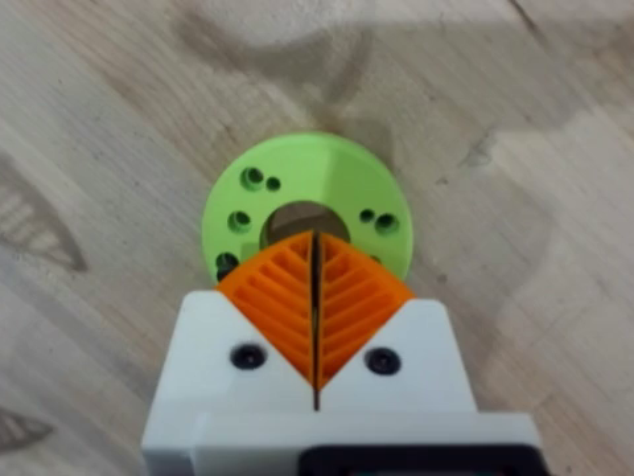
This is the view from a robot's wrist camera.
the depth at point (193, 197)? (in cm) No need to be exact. 22 centimeters
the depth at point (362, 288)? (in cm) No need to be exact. 17 centimeters
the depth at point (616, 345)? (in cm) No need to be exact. 23 centimeters
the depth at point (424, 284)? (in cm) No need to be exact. 23 centimeters
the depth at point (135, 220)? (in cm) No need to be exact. 22 centimeters
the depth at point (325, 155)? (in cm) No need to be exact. 19 centimeters
